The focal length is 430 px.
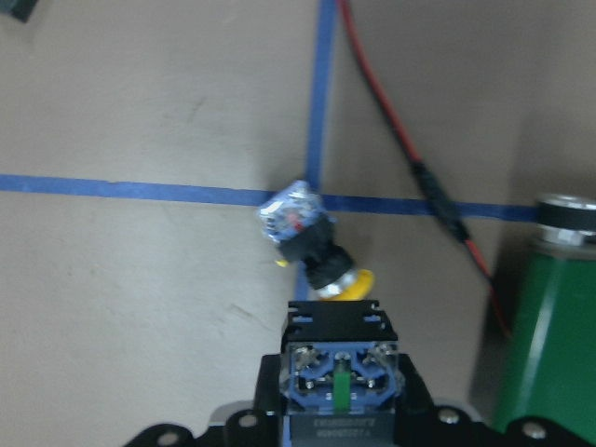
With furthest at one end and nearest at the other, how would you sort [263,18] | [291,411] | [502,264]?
1. [502,264]
2. [263,18]
3. [291,411]

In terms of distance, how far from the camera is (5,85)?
270 millimetres

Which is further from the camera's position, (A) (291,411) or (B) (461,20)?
(B) (461,20)

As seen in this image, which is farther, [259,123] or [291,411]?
[259,123]

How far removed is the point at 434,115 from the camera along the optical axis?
0.279 meters

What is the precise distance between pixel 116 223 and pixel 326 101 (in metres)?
0.162

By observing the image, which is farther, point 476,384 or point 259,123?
point 476,384

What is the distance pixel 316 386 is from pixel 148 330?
8.69 inches

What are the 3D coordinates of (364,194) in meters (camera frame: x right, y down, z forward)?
(0.043, -0.021, 0.287)

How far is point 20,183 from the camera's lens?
0.285 meters

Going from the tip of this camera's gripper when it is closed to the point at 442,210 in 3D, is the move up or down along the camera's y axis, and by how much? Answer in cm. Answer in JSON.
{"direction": "up", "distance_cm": 6.7}

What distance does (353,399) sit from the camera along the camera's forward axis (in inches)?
5.04

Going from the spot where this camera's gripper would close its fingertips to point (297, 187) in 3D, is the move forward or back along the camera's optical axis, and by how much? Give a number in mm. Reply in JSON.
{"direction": "forward", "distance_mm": 110}

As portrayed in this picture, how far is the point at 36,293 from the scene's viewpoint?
11.99 inches

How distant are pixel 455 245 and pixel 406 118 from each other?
0.090 m

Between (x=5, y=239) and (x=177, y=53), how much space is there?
173mm

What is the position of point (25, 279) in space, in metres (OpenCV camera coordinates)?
(-0.193, 0.038, 0.302)

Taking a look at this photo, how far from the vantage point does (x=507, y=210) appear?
28.9 centimetres

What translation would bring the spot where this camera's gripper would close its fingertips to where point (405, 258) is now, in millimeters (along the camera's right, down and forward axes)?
(58, -35, 131)

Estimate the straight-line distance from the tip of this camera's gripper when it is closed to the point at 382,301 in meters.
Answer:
0.145

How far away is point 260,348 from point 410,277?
4.77 inches

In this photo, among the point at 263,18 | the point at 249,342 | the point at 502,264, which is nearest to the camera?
the point at 263,18

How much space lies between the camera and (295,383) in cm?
12.7

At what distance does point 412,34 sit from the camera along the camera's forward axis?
26.8 centimetres

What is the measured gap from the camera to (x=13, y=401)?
0.326 meters

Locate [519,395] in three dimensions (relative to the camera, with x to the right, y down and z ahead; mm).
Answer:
(127, 99, 250)

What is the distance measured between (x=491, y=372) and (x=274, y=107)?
0.786ft
